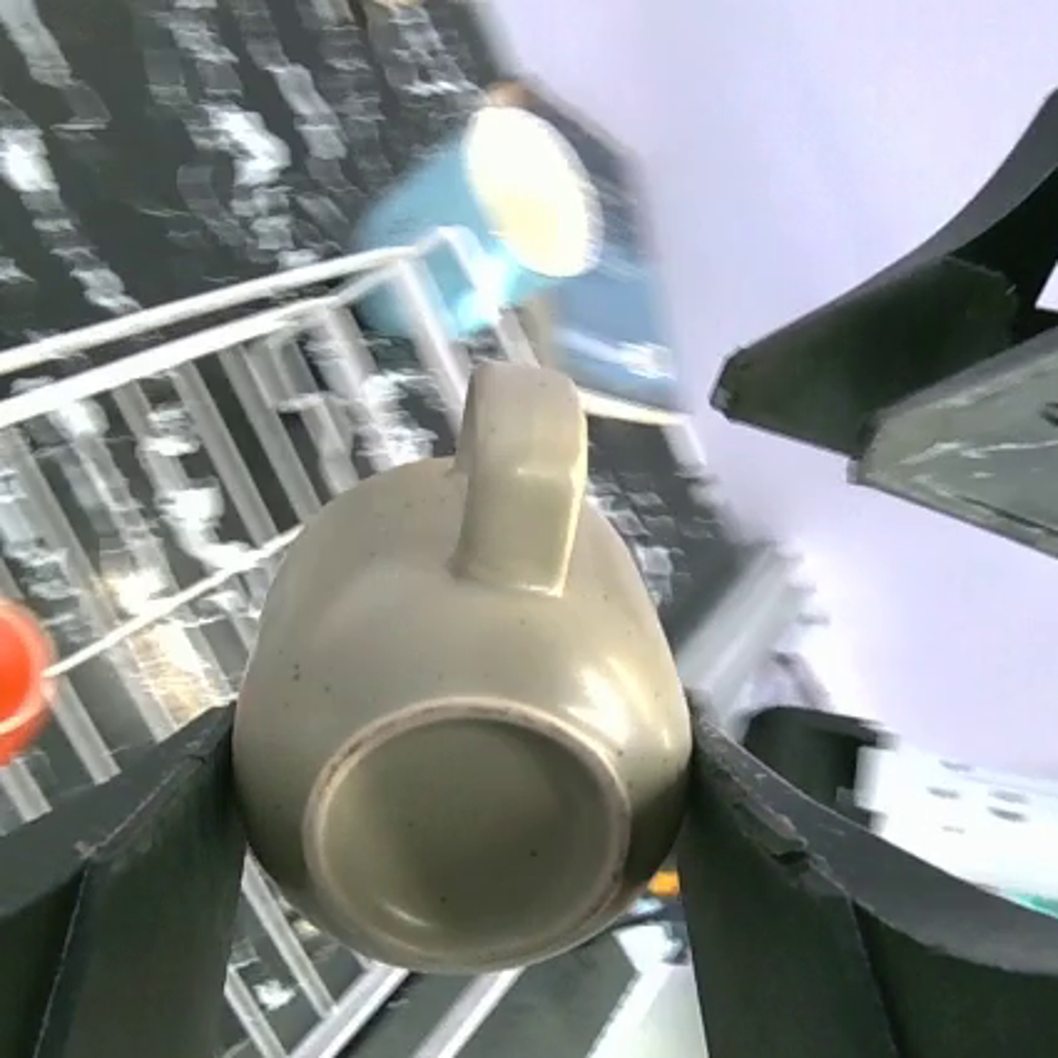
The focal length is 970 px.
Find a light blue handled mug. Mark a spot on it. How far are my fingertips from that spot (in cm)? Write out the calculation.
Where the fingertips would meet: pixel (469, 733), depth: about 14.9 cm
Light blue handled mug: pixel (509, 180), depth: about 45.8 cm
Forward = object depth - fingertip depth = 45.8 - 14.9 = 30.9 cm
Right of the fingertips: about 1.5 cm
Down from the fingertips: about -22.1 cm
Distance = sqrt(forward^2 + right^2 + down^2) = sqrt(30.9^2 + 1.5^2 + (-22.1)^2) = 38.0 cm
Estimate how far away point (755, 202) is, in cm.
69.3
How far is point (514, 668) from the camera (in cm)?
11.0
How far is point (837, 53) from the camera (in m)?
0.622
